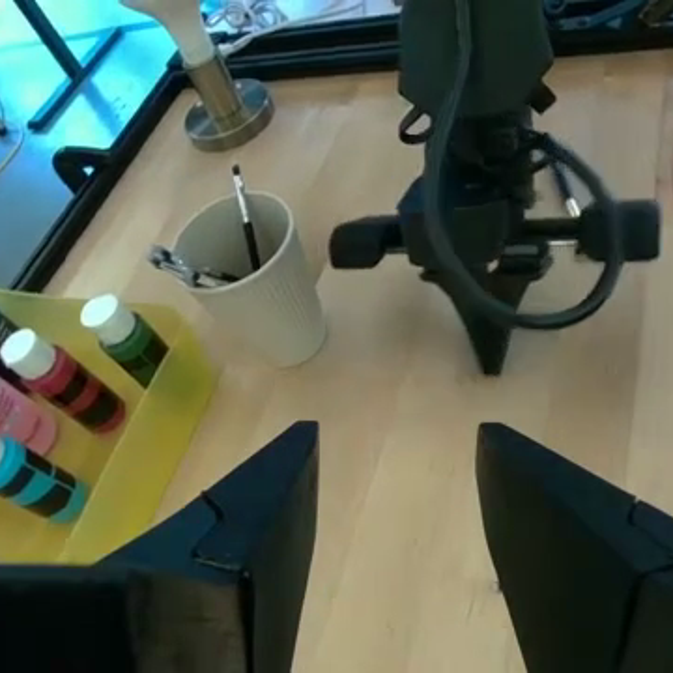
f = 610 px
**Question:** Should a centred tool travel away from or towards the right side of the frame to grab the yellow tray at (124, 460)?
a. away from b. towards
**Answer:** a.

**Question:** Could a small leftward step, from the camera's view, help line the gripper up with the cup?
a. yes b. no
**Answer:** a.

